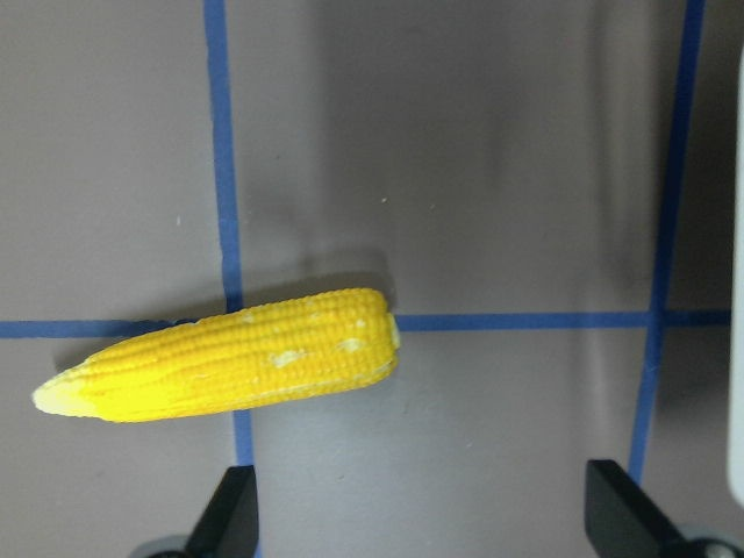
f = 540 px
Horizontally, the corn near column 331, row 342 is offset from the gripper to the left.
